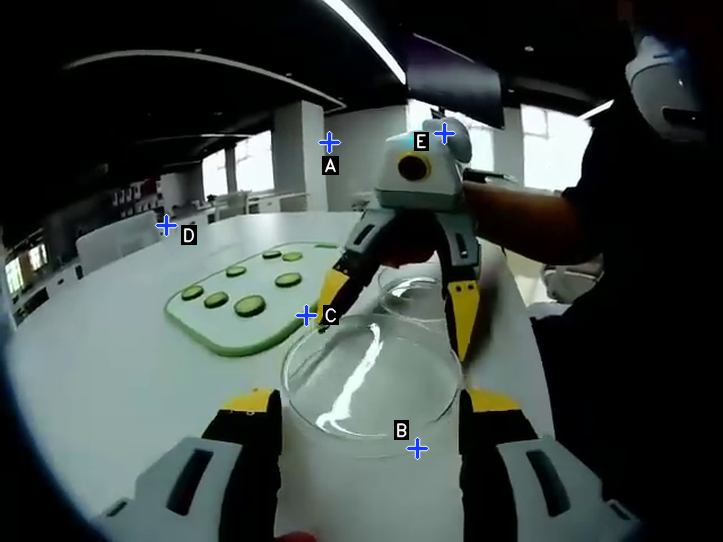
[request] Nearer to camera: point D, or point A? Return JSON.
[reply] {"result": "point D"}
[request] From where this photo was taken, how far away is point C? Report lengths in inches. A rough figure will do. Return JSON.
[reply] {"result_in": 8}
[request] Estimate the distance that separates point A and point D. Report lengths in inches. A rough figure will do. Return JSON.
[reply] {"result_in": 164}
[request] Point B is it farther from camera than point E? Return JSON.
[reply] {"result": false}
